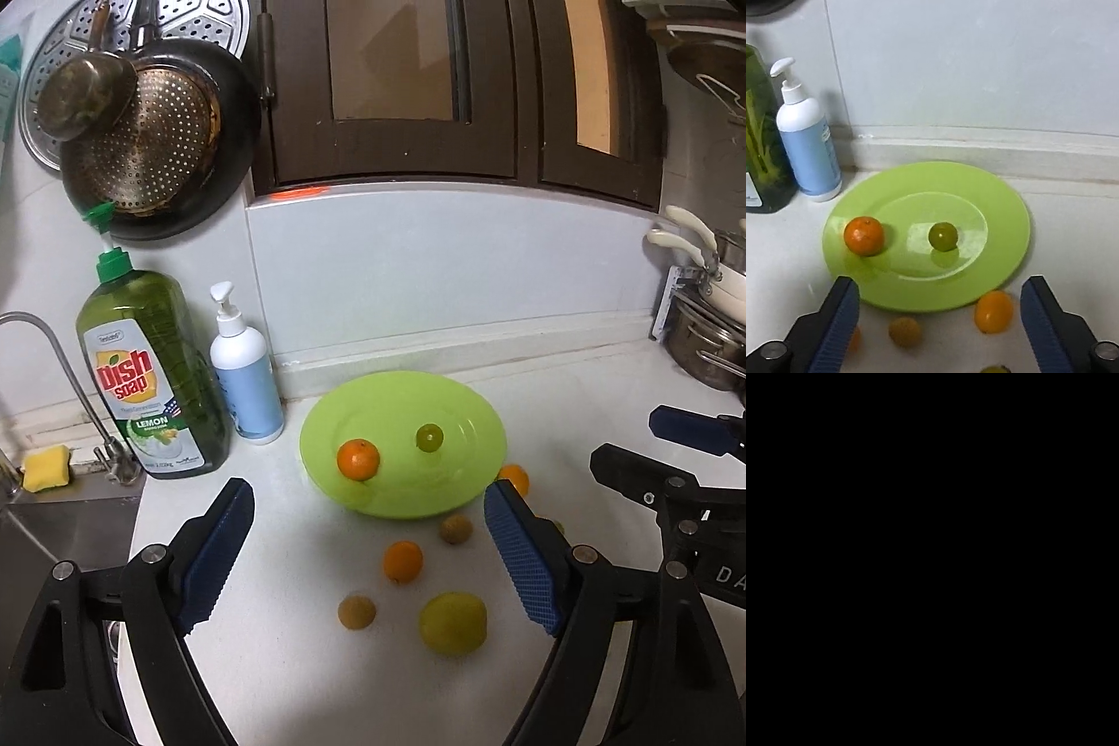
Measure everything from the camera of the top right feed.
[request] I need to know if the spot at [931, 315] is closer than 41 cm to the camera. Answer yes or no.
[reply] yes
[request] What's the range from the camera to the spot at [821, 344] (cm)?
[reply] ~8.1 cm
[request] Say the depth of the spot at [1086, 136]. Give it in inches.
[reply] ~15.9 in
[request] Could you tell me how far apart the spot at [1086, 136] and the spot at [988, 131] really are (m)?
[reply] ~0.127 m
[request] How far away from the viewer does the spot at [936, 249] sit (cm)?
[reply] ~35.3 cm
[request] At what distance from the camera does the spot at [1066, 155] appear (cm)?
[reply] ~41.2 cm
